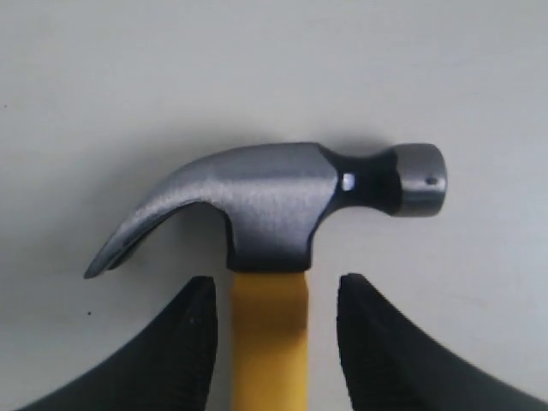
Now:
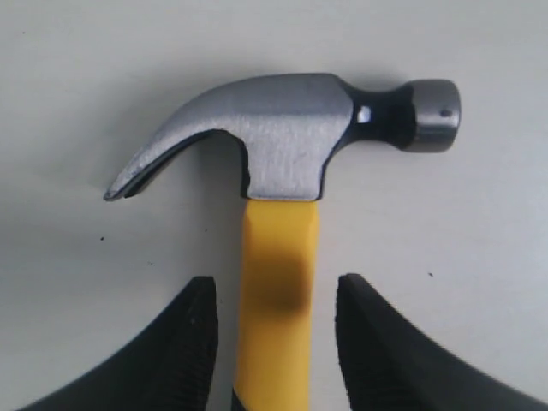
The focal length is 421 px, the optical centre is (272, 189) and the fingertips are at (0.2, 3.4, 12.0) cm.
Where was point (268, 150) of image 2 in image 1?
[252, 221]
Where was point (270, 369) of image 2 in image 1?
out of view
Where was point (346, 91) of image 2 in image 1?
[329, 160]
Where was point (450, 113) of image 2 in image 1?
[436, 181]
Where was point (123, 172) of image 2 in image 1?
[104, 248]
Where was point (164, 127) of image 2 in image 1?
[145, 201]
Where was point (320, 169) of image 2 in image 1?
[307, 239]
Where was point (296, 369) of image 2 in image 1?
out of view
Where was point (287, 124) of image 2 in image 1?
[270, 195]
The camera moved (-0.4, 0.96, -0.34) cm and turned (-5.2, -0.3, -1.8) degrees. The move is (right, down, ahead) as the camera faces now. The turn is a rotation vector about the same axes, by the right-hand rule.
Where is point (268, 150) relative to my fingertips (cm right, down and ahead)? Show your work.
Match in image 1: (252, 221)
Lens distortion: small
Without the rotation = (252, 221) rotated by (5.2, 0.3, 1.8) degrees = (254, 182)
Parallax in y = 182 - 150 = 32 px
Pixels from centre = 182 - 189 = -7 px
Depth = (focal length · move down - pixels from centre · move ahead) / parallax = (421 · 0.96 - (-7) · (-0.34)) / 32 = (404.16 - 2.38) / 32 = 401.78 / 32 = 12.6 cm
Right of the camera = (x - centre x) · depth / focal length = (268 - 272) · 12.6 / 421 = -0.1 cm
Down from the camera = (y - centre y) · depth / focal length = (150 - 189) · 12.6 / 421 = -1.2 cm
Offset = (right, down, depth) - fingertips = (-0.1, -1.2, 12.6) - (0.2, 3.4, 12.0) = (-0.3, -4.6, 0.6) cm
Is that point where the fingertips would close? no
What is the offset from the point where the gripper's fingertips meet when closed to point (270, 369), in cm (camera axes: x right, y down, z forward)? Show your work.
Match in image 1: out of view, so can't triangulate
Depth by eye ≈ 12.8 cm
Right of the camera = (x - centre x) · depth / focal length = (270 - 272) · 12.8 / 421 = -0.1 cm
Down from the camera = (y - centre y) · depth / focal length = (369 - 189) · 12.8 / 421 = 5.5 cm
Offset = (right, down, depth) - fingertips = (-0.1, 5.5, 12.8) - (0.2, 3.4, 12.0) = (-0.3, 2.1, 0.8) cm
Is that point where the fingertips would close? no
